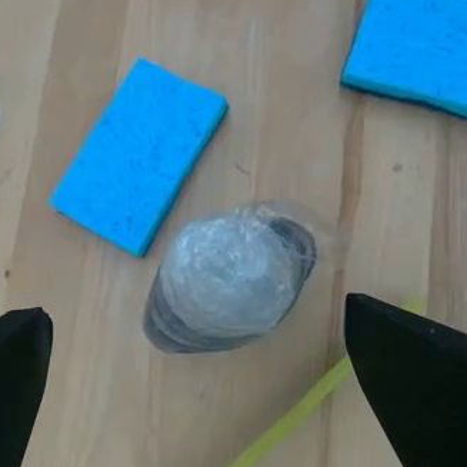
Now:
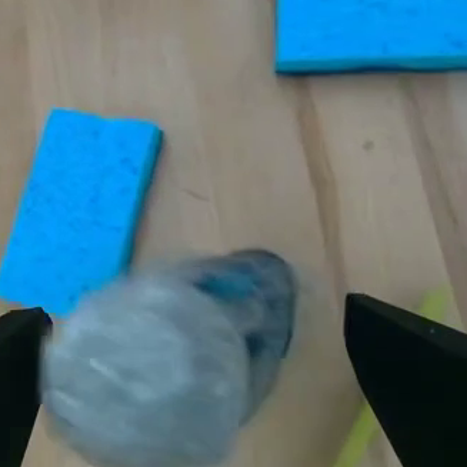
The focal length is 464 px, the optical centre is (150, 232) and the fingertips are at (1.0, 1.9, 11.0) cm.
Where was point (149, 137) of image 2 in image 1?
[217, 107]
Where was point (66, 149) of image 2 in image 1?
[143, 96]
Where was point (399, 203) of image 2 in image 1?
[407, 222]
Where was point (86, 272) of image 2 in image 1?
[134, 207]
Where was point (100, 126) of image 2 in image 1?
[177, 85]
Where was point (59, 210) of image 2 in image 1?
[123, 146]
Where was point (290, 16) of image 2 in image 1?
[368, 37]
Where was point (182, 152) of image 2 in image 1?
[240, 127]
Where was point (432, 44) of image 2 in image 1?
out of view
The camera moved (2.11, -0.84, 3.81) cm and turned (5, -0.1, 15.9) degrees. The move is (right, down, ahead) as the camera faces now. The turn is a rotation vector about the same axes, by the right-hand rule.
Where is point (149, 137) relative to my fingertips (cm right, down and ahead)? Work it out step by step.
In image 1: (217, 107)
Lens distortion: small
With the camera's turn undone = (217, 107) rotated by (-5, 0.1, -15.9) degrees = (186, 136)
Shift in x = 186 - 149 = 37 px
Pixels from centre = 186 - 150 = 36 px
Depth = (focal length × move right - pixels from centre × move ahead) / shift = (464 × 2.11 - 36 × 3.81) / 37 = (979.04 - 137.16) / 37 = 841.88 / 37 = 22.8 cm
Right of the camera = (x - centre x) × depth / focal length = (149 - 150) × 22.8 / 464 = 0.0 cm
Down from the camera = (y - centre y) × depth / focal length = (137 - 232) × 22.8 / 464 = -4.7 cm
From the fingertips = (right, down, depth) - fingertips = (0.0, -4.7, 22.8) - (1.0, 1.9, 11.0) = (-1.0, -6.6, 11.8) cm
Between the fingers? no
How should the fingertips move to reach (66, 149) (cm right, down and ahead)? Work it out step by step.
In image 1: (143, 96)
Lens distortion: small
With the camera's turn undone = (143, 96) rotated by (-5, 0.1, -15.9) degrees = (113, 145)
Shift in x = 113 - 66 = 47 px
Pixels from centre = 113 - 150 = -37 px
Depth = (focal length × move right - pixels from centre × move ahead) / shift = (464 × 2.11 - (-37) × 3.81) / 47 = (979.04 - (-140.97)) / 47 = 1120.01 / 47 = 23.8 cm
Right of the camera = (x - centre x) × depth / focal length = (66 - 150) × 23.8 / 464 = -4.3 cm
Down from the camera = (y - centre y) × depth / focal length = (149 - 232) × 23.8 / 464 = -4.3 cm
From the fingertips = (right, down, depth) - fingertips = (-4.3, -4.3, 23.8) - (1.0, 1.9, 11.0) = (-5.3, -6.2, 12.8) cm
Between the fingers? no
